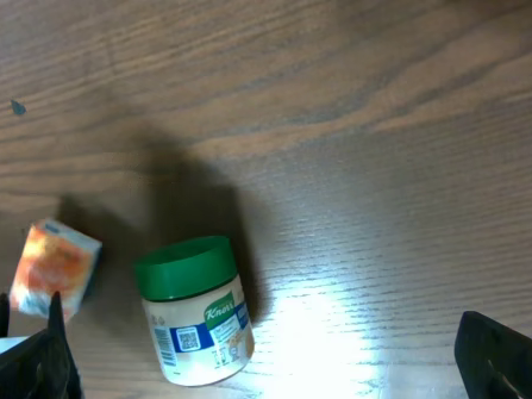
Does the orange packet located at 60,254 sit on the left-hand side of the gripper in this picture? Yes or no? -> Yes.
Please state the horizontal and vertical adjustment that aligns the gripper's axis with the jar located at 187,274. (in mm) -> 39 left and 58 down
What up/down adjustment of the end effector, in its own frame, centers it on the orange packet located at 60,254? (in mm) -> 78 down
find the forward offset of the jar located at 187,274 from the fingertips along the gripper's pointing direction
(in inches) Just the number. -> 4.8
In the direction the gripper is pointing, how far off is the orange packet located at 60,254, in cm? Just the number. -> 17.8
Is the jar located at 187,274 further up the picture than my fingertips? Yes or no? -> Yes.
